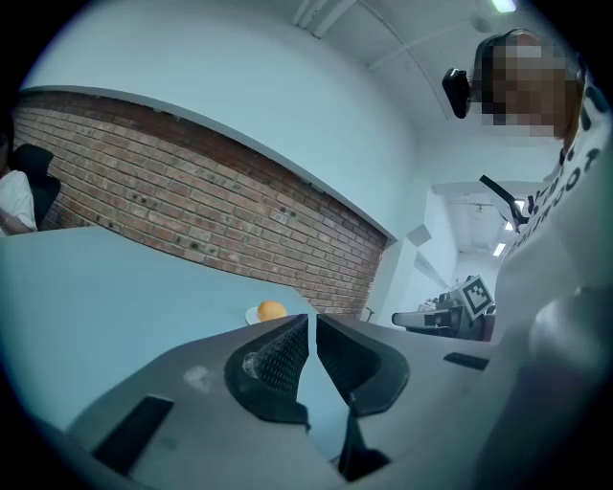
Camera distance of the food? If it isn't there, say 'null'.
Close to 40.0cm.

distance from camera to the spot at pixel (378, 195)?
Looks like 105.0cm.

I'd like to know the distance between the spot at pixel (358, 281) and the spot at pixel (328, 281).
36.4cm

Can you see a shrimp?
no

